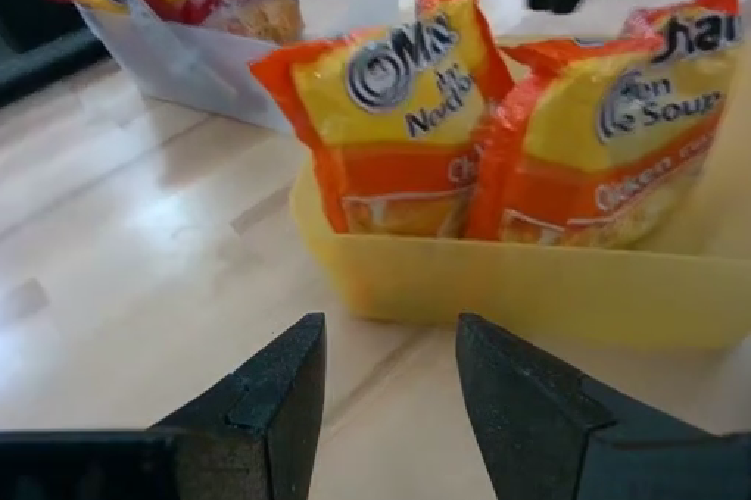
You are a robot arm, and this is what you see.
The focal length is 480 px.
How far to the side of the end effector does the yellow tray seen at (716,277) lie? 0.10 meters to the right
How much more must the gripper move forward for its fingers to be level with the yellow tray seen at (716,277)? 0.04 meters
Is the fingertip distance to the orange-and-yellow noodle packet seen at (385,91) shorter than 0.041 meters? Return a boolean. False
